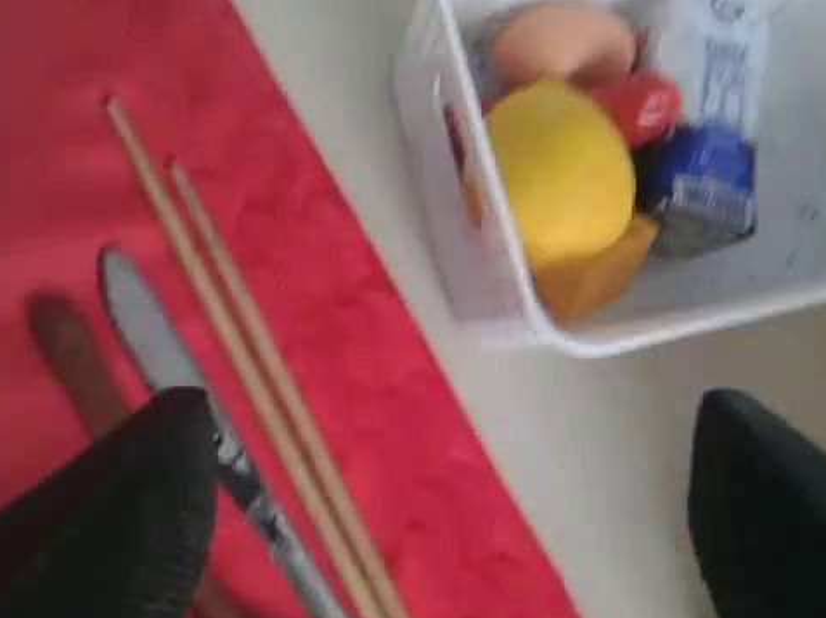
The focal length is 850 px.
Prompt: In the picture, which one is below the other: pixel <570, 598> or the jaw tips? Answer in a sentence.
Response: Pixel <570, 598> appears below the jaw tips in the picture.

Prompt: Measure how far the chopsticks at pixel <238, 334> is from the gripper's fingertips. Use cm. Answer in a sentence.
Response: From the end effector fingertips to the chopsticks at pixel <238, 334> it is 18.2 centimeters.

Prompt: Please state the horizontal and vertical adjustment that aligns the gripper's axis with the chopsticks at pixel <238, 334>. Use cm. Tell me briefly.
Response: Move the gripper 7.1 centimeters left and 6.5 centimeters down.

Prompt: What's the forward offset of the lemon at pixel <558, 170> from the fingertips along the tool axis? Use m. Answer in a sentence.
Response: The approach depth from the fingertips to the lemon at pixel <558, 170> is about 0.145 meters.

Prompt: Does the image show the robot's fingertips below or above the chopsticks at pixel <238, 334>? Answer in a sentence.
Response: The robot's fingertips appear below the chopsticks at pixel <238, 334> in the image.

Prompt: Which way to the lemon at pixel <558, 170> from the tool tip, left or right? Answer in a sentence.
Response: The lateral correction needed for the lemon at pixel <558, 170> is to the right.

